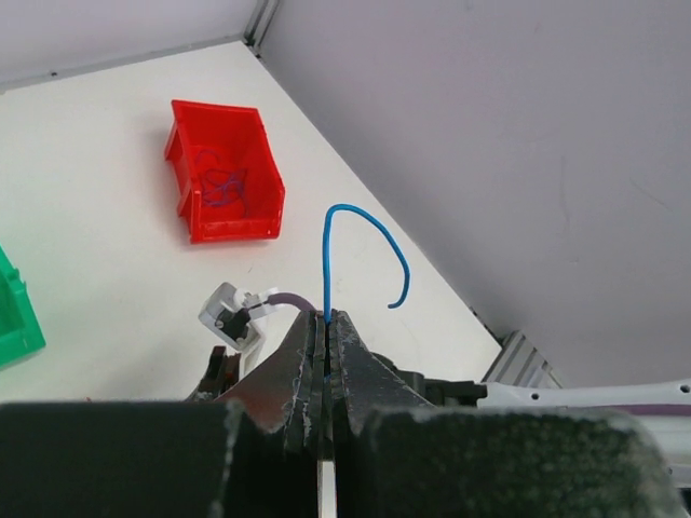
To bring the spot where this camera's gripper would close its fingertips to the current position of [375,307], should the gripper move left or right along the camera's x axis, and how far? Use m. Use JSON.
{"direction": "right", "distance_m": 0.048}

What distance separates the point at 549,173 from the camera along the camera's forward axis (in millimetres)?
673

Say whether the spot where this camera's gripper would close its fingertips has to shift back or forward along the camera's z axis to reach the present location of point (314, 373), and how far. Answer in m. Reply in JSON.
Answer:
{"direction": "back", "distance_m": 0.055}

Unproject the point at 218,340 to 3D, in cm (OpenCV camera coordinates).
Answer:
(-15.1, 9.6, 55.0)

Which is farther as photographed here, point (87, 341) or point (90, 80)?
point (90, 80)

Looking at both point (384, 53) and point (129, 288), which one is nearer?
point (129, 288)

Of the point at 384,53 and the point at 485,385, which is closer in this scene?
the point at 485,385

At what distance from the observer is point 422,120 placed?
2.474 feet

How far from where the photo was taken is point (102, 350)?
0.482 m

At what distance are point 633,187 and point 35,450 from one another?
71.3cm

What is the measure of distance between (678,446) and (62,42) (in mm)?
760

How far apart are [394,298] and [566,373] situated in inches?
13.53

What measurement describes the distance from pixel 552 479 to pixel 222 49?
0.871 m

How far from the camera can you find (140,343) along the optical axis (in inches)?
19.87

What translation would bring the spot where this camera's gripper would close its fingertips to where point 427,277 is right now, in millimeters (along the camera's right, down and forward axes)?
(138, 11, 626)

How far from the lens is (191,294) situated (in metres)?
0.560

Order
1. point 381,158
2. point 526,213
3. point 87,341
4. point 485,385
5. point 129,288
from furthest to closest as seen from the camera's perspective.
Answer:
point 381,158
point 526,213
point 129,288
point 87,341
point 485,385

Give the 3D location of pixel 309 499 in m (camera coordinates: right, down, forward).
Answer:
(-0.006, 0.036, 0.070)

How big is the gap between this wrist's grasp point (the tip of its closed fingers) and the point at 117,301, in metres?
0.441

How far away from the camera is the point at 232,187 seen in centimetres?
65.8

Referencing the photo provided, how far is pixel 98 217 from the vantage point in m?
0.545

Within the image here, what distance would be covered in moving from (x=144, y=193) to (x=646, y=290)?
698 mm

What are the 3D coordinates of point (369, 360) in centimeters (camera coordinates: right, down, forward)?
(0.5, 2.2, 9.9)

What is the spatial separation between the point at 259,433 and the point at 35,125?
660 mm

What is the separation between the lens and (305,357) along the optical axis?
3.97 inches

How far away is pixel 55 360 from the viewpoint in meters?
0.456

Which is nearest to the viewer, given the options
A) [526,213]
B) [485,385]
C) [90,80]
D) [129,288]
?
[485,385]
